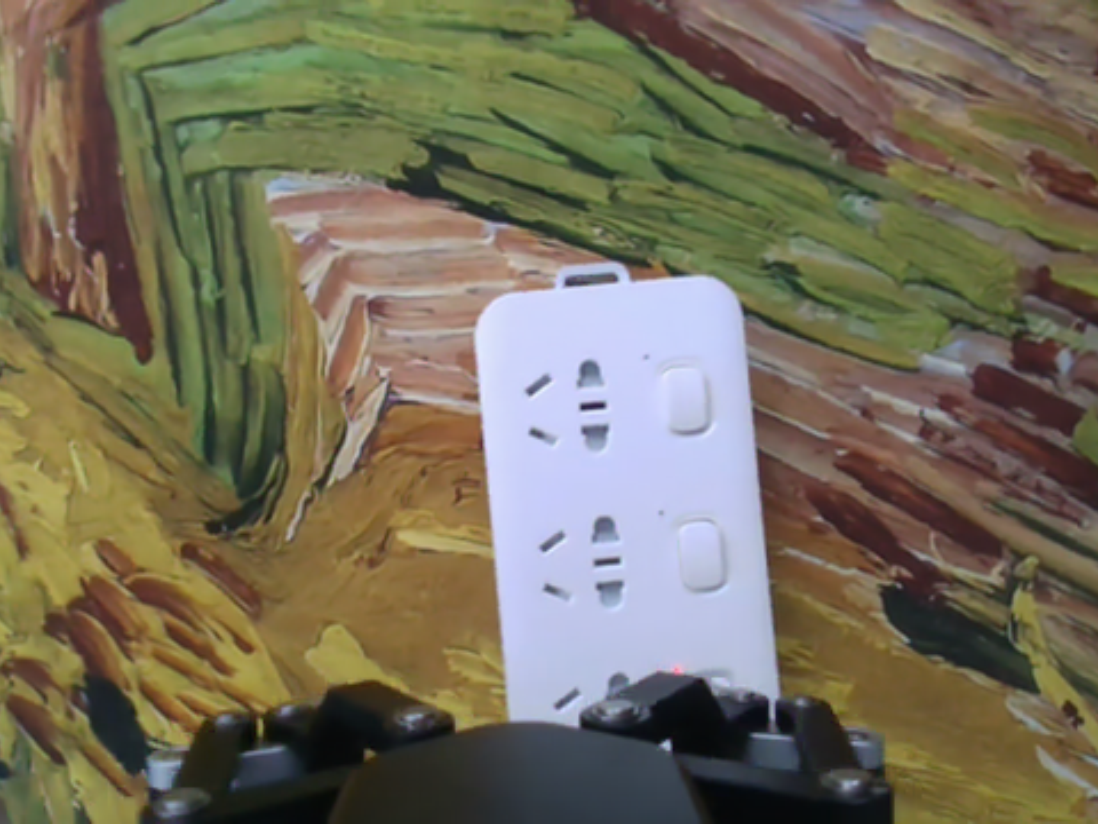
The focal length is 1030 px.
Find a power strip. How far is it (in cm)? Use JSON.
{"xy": [611, 355], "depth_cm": 27.1}
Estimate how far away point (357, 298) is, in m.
0.297
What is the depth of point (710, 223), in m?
0.303
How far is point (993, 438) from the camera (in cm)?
30.8
